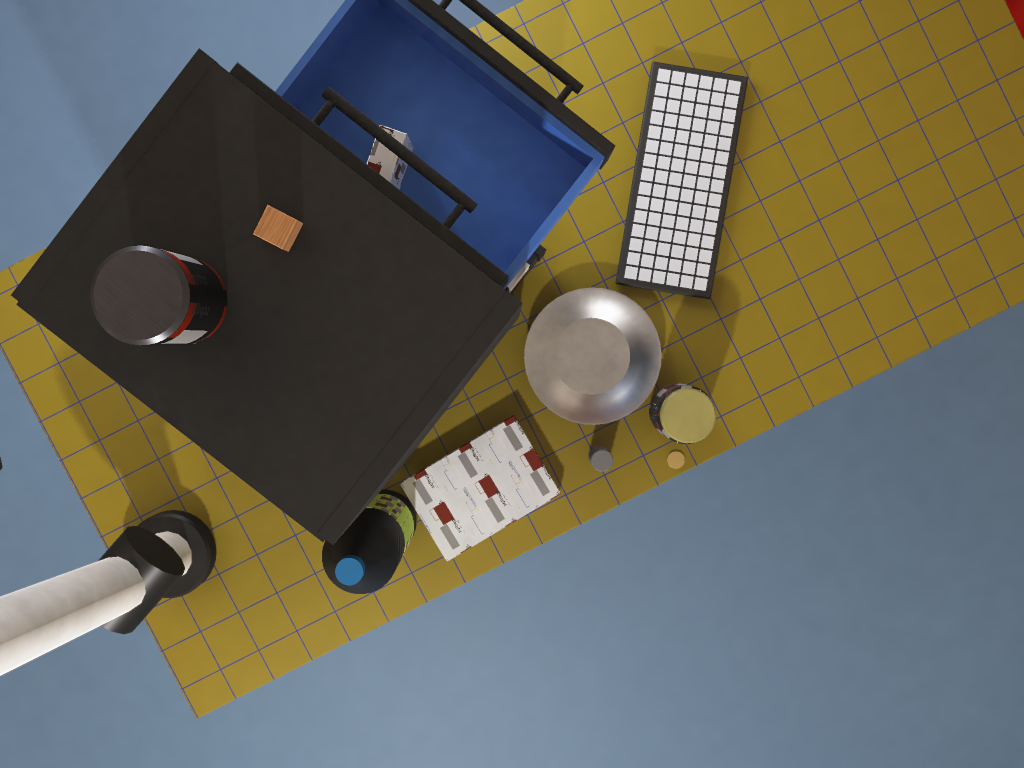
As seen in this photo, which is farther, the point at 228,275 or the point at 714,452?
the point at 714,452

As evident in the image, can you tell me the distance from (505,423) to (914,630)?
1.17 metres

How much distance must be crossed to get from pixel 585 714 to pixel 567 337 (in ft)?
3.33

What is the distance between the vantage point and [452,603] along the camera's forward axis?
2094 millimetres

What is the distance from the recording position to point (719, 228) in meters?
1.39

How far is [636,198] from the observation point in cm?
139.0

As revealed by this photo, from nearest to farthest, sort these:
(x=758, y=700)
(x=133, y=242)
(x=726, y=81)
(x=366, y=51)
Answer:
(x=133, y=242), (x=366, y=51), (x=726, y=81), (x=758, y=700)

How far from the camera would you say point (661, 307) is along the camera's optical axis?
4.625 feet

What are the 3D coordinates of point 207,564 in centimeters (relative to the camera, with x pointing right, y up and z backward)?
(-41.0, -24.3, -139.1)

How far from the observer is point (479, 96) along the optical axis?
3.507ft

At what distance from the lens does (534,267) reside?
55.41 inches

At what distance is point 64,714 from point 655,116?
1674 millimetres

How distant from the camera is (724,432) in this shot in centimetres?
141.7

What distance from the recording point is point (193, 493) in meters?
1.42

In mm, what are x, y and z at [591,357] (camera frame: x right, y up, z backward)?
(108, 36, -1408)

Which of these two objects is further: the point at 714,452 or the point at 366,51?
the point at 714,452

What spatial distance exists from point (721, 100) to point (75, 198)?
133.7cm
